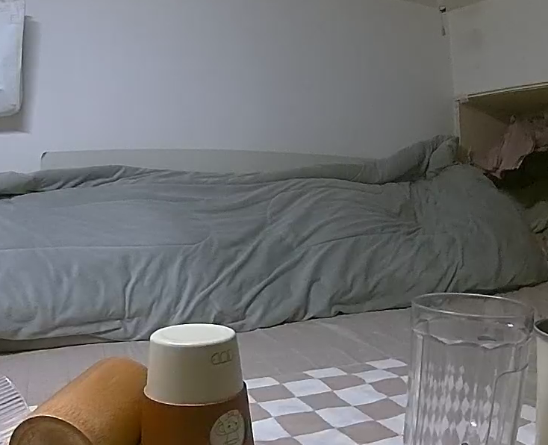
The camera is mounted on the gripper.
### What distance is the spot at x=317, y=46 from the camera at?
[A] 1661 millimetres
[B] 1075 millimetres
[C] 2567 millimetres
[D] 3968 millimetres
A

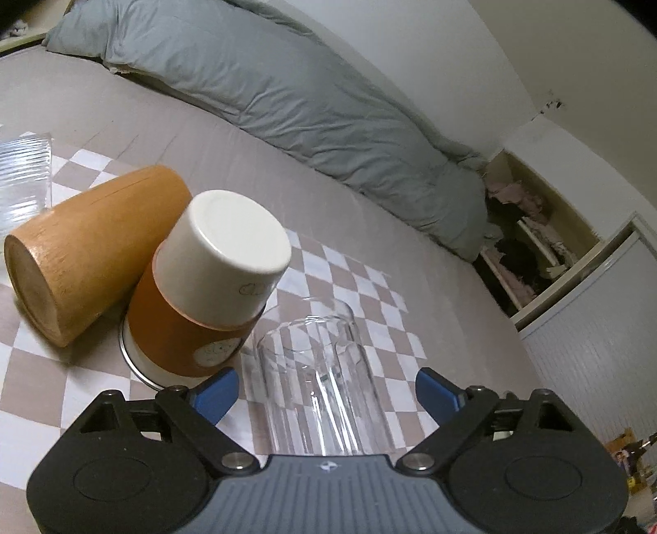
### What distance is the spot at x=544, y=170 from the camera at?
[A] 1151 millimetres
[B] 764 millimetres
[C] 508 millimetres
A

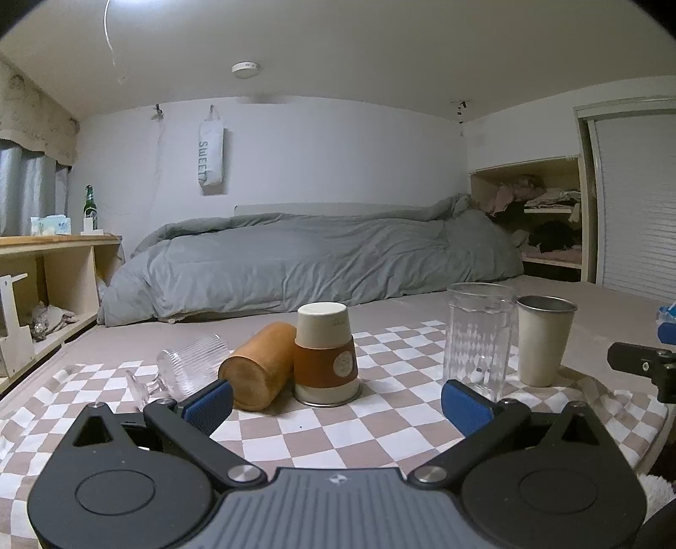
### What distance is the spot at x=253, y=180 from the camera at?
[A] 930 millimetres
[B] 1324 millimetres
B

